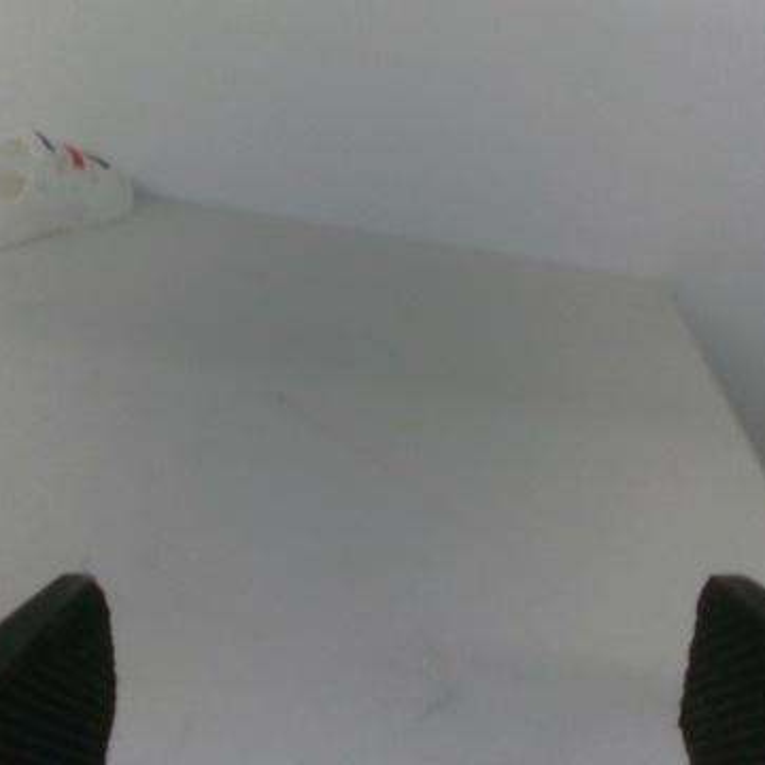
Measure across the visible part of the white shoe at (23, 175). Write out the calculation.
Physical size ≈ 5.7 cm
Edge pixels: (14, 134), (36, 236)
Apparent size = √((36 − 14)² + (236 − 134)²) = 104 px
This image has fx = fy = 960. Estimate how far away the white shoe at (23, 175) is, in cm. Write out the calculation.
Distance = focal length × physical size ÷ apparent size = 960 × 5.7 ÷ 104 = 52.6 cm
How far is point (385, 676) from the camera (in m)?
0.31
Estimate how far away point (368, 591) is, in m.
0.34
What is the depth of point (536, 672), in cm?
31.7
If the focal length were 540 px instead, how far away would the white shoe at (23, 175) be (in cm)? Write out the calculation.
Distance = focal length × physical size ÷ apparent size = 540 × 5.7 ÷ 104 = 29.6 cm
